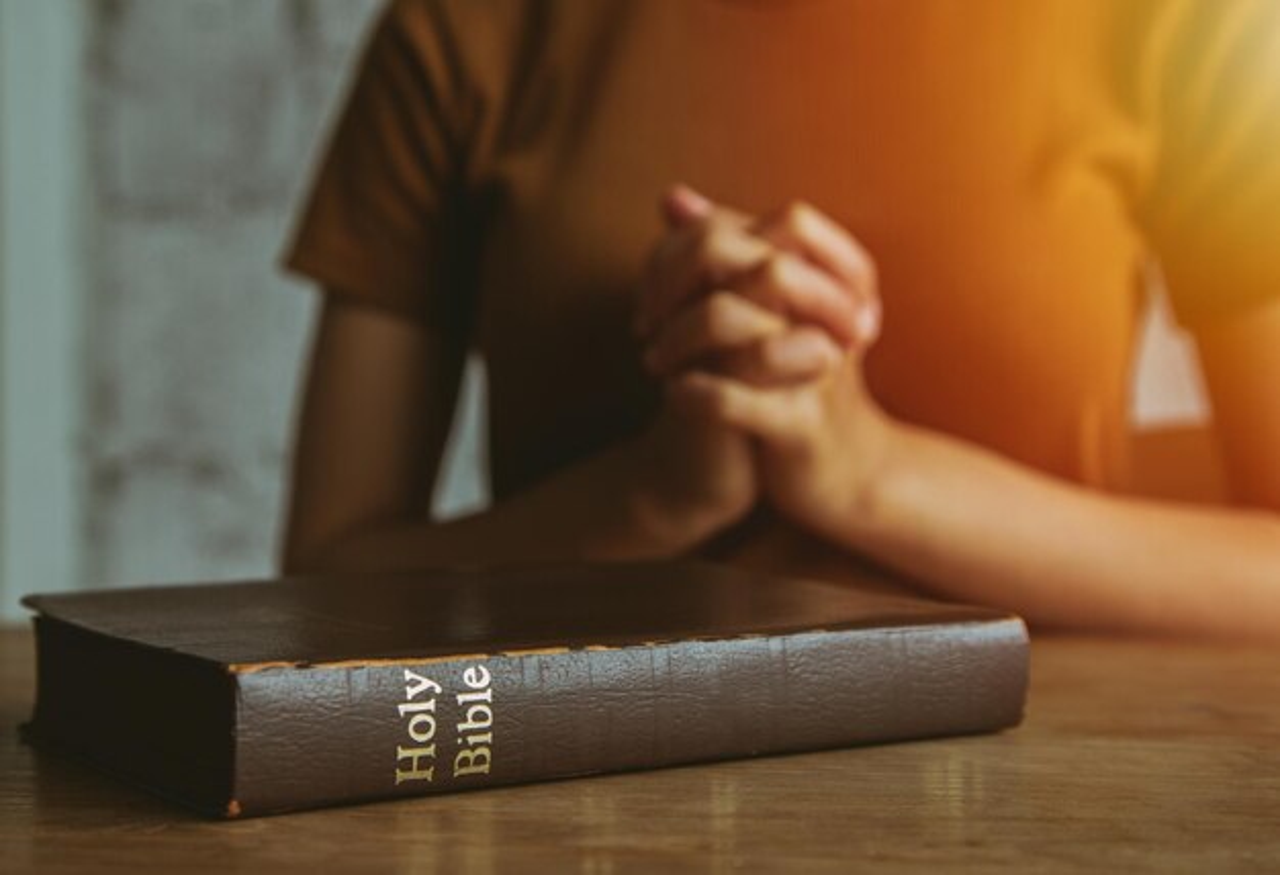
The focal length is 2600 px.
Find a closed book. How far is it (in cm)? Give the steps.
Pixel: (499, 677)
Edges: (41, 694), (1023, 661)
Span in pixels = sqrt((1023 - 41)^2 + (694 - 661)^2) = 983 px
Actual span: about 23.0 cm
Distance from the camera = focal length * actual span / span in pixels = 2600 * 23.0 / 983 = 60.8 cm
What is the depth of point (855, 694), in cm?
63.1
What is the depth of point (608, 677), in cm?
60.2
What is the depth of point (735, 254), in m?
0.81
